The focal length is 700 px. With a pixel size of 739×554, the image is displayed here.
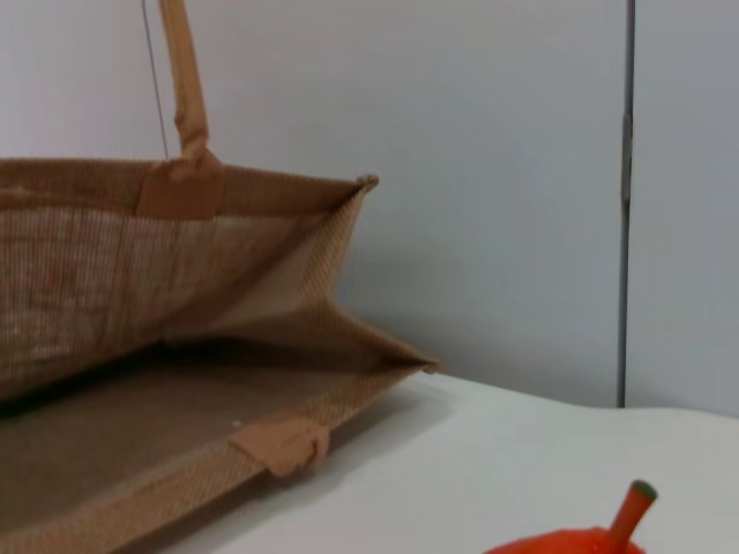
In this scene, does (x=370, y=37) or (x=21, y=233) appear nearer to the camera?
(x=21, y=233)

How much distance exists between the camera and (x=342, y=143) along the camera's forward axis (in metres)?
0.49

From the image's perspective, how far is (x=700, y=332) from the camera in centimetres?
38.9

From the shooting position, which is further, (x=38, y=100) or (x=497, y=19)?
(x=38, y=100)

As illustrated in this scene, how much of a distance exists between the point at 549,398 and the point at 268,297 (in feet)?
0.63

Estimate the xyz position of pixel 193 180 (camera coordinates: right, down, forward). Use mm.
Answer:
(-87, -47, 333)

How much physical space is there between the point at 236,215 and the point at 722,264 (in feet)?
0.85

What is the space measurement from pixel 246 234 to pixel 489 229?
152mm

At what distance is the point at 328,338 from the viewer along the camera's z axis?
39.9 cm

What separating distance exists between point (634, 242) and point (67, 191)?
29.2 cm

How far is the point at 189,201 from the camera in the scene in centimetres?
34.5

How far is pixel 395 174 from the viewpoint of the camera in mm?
470

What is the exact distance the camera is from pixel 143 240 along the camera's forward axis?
14.06 inches

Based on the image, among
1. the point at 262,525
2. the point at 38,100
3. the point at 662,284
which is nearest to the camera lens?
the point at 262,525

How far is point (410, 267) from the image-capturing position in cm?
48.5

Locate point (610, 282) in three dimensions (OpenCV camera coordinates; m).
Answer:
(0.135, 0.002, 0.406)

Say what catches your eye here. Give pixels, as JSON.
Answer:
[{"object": "orange", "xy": [577, 540]}]

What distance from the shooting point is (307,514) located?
314mm
